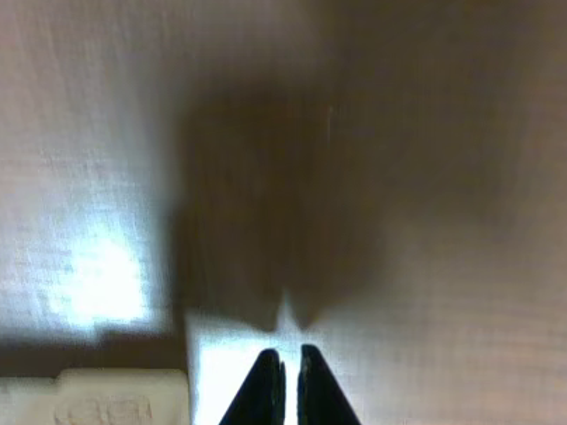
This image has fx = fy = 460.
depth of the point at (461, 174) = 0.101 meters
depth to the point at (306, 25) = 0.090 meters
closest to lens, the point at (141, 16) or the point at (404, 344) = The point at (141, 16)
the point at (490, 306) depth = 0.108 meters
